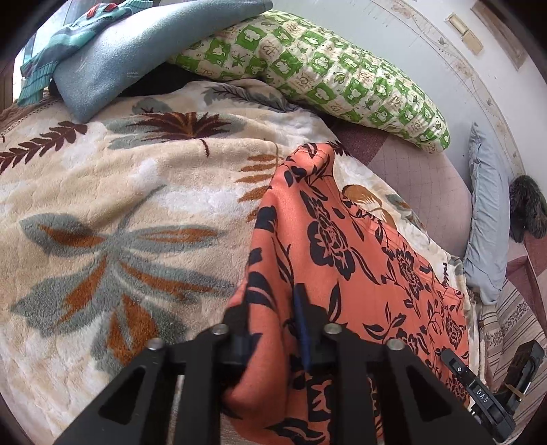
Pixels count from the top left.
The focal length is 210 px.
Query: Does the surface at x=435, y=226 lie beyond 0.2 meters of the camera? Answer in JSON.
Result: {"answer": true}
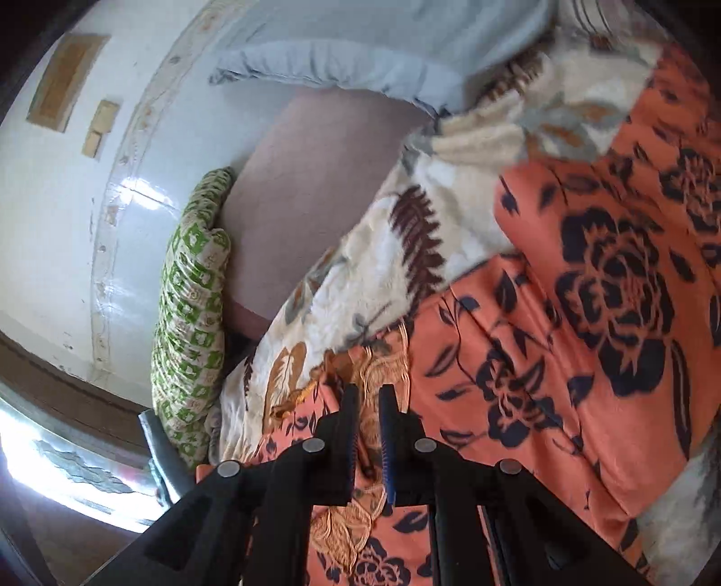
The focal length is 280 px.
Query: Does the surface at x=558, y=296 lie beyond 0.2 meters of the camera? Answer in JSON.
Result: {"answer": false}
